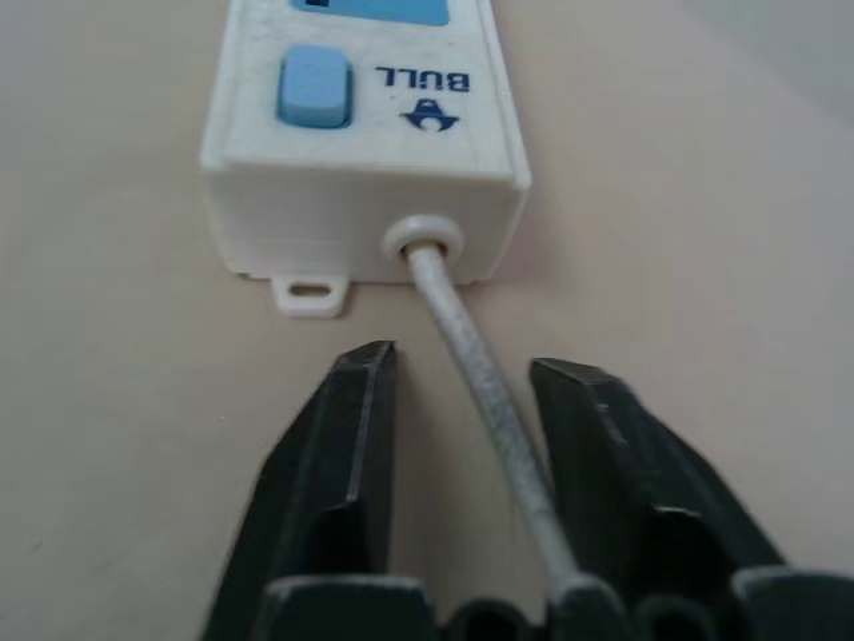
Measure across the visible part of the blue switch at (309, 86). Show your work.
True size ≈ 1.3 cm
Opposite edges: (281, 84), (351, 89)
Size in pixels = √((351 - 281)² + (89 - 84)²) = 70 px
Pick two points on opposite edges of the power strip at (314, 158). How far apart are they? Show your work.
True size ≈ 5.7 cm
Opposite edges: (200, 158), (525, 158)
Size in pixels = 525 - 200 = 325 px
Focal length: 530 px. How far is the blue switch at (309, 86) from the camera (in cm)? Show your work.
Depth = focal length · true size / size in pixels = 530 · 1.3 / 70 = 9.8 cm
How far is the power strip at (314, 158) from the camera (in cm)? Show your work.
Depth = focal length · true size / size in pixels = 530 · 5.7 / 325 = 9.3 cm
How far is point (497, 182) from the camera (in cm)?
9.5
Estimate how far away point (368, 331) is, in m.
0.107
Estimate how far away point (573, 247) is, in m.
0.134
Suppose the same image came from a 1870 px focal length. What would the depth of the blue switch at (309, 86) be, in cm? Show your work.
Depth = focal length · true size / size in pixels = 1870 · 1.3 / 70 = 34.7 cm
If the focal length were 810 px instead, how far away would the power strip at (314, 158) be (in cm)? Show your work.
Depth = focal length · true size / size in pixels = 810 · 5.7 / 325 = 14.2 cm
